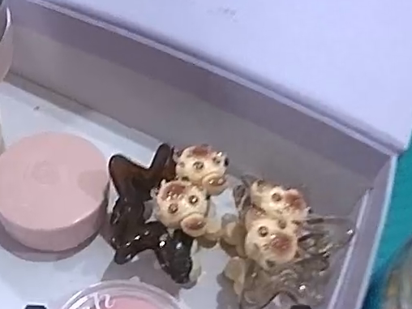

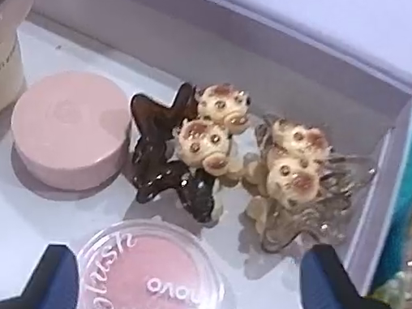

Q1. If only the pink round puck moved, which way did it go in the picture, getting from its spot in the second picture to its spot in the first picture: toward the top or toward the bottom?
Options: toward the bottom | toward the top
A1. toward the bottom

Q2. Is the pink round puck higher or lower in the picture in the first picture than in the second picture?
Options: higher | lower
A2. lower

